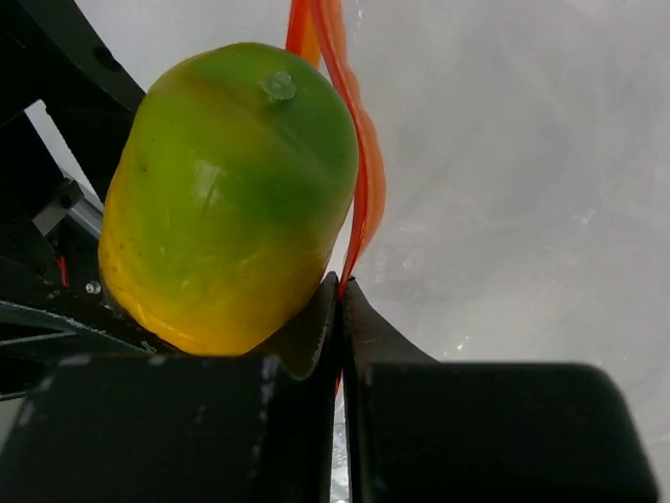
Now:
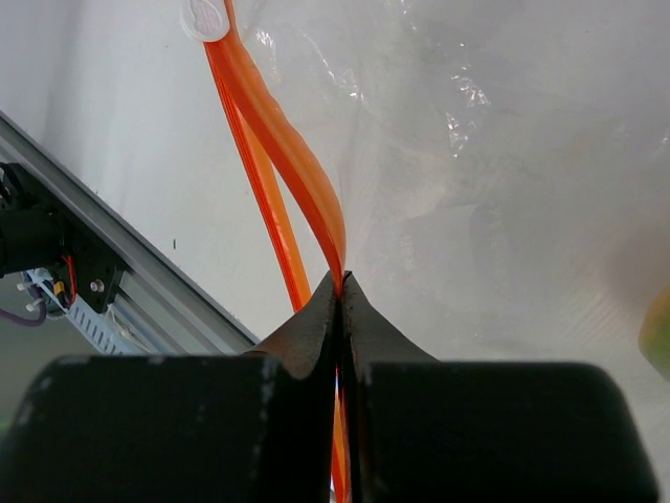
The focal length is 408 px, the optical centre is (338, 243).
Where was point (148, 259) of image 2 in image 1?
hidden
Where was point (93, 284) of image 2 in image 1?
[89, 286]
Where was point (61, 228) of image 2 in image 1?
[55, 225]
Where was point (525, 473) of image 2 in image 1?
on the gripper
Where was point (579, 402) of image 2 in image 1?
on the gripper
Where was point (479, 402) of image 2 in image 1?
on the gripper
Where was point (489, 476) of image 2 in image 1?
on the gripper
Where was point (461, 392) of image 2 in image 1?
on the gripper
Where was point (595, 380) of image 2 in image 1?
on the gripper
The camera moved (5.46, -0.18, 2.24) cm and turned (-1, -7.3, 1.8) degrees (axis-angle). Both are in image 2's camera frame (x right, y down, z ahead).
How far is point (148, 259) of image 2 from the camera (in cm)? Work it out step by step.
In image 1: hidden, so can't triangulate
Depth by eye ≈ 39.6 cm
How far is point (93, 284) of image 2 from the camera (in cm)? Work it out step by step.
In image 1: (89, 286)
Lens distortion: small
Without the rotation = (89, 286) rotated by (1, 7.3, -1.8) degrees = (157, 283)
Parallax in x = 157 − 93 = 64 px
Pixels from centre = 157 − 338 = -181 px
Depth = (focal length × move right − pixels from centre × move ahead) ÷ parallax = (408 × 5.46 − (-181) × 2.24) ÷ 64 = (2227.68 − (-405.44)) ÷ 64 = 2633.12 ÷ 64 = 41.1 cm
